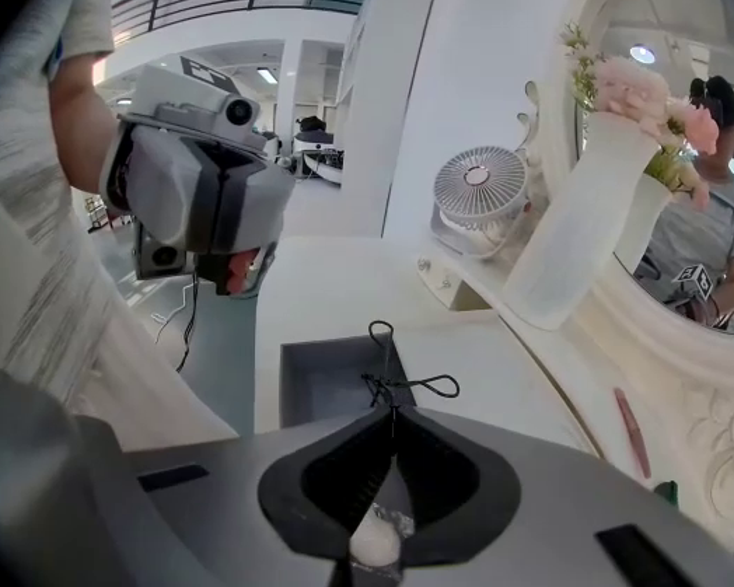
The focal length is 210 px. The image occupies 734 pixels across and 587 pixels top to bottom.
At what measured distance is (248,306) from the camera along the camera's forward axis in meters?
1.417

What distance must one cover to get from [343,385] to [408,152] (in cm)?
96.3

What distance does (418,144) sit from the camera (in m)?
0.736

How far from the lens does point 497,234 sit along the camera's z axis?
0.283 m

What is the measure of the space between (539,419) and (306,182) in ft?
4.318

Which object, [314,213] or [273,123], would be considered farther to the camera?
[273,123]

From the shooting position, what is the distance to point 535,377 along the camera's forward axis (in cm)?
16.1

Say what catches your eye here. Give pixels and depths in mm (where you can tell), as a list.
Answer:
- open grey box (314,380): 215 mm
- pink pencil (632,432)
- thin black looped cord (380,385)

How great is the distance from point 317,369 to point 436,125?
2.679 ft

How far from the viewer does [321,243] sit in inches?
19.97

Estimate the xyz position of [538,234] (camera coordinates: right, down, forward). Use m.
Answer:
(0.184, -0.067, 0.182)

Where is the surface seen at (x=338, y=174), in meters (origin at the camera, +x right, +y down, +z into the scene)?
(-0.153, -0.594, 0.991)

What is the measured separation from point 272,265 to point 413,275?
0.943 ft

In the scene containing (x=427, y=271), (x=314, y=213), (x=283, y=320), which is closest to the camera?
(x=283, y=320)

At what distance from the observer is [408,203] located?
865mm

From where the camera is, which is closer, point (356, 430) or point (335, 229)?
point (356, 430)

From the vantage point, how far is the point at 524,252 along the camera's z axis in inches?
8.00

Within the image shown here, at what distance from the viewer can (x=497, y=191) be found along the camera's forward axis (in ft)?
0.815
